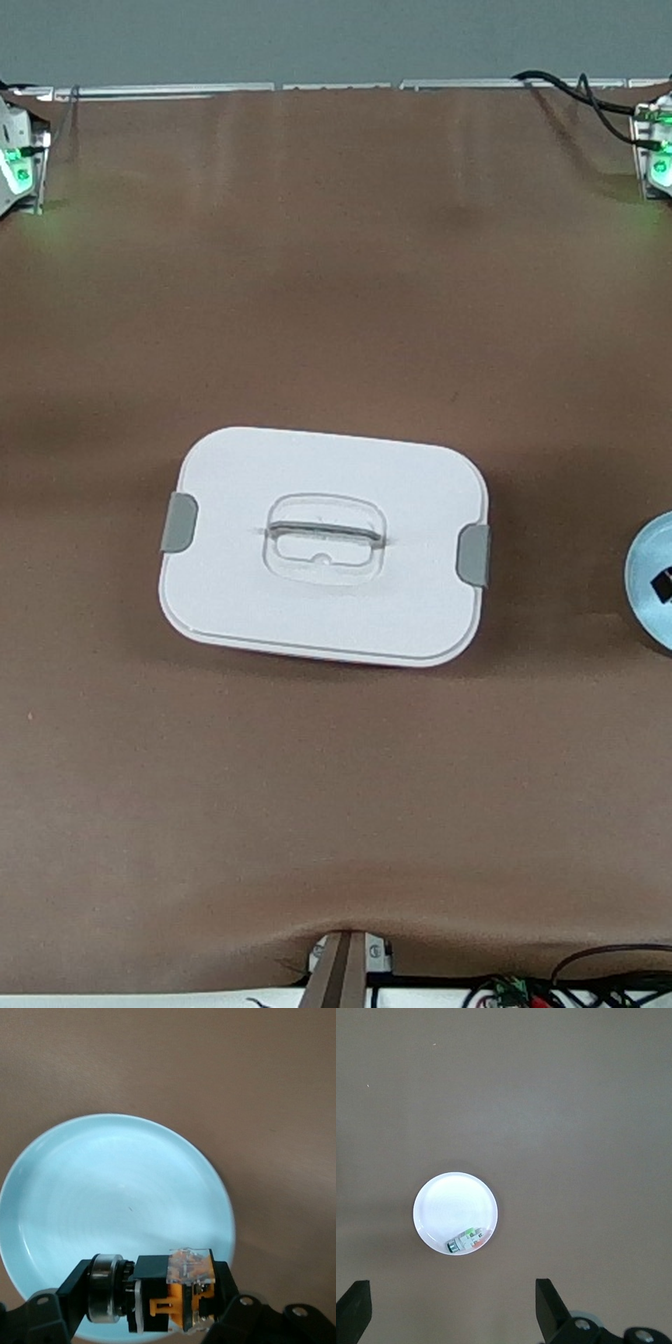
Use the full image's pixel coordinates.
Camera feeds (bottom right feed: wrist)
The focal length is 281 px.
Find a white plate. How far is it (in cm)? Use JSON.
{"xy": [456, 1213], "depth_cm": 62.4}
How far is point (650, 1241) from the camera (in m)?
0.64
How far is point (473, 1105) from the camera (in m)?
0.60
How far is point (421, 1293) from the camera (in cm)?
64.5
